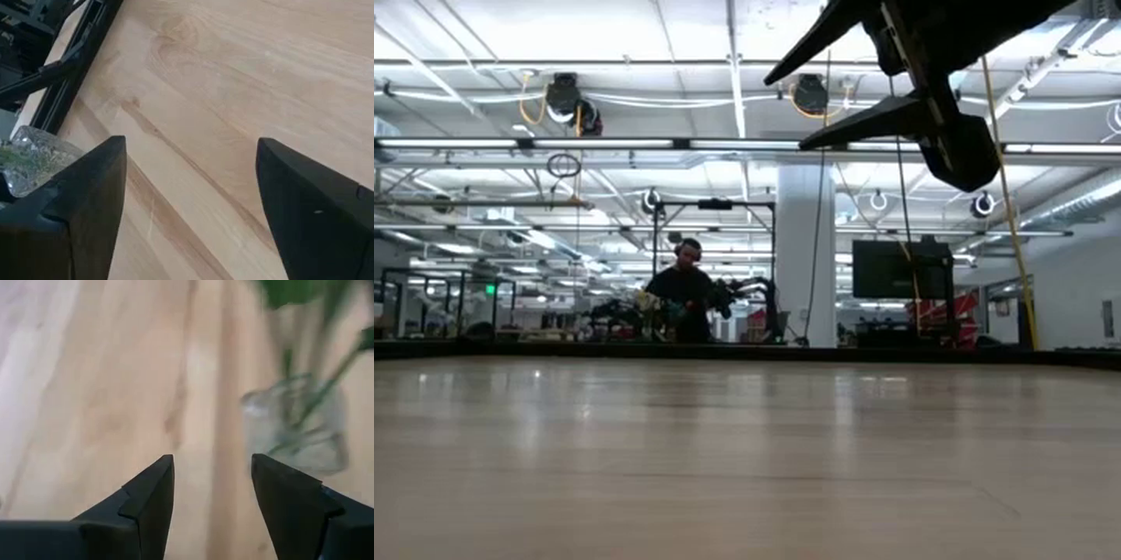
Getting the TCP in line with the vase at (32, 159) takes 6.2 inches left and 6.5 inches down.
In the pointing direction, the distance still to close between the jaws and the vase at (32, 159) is 10.1 inches.
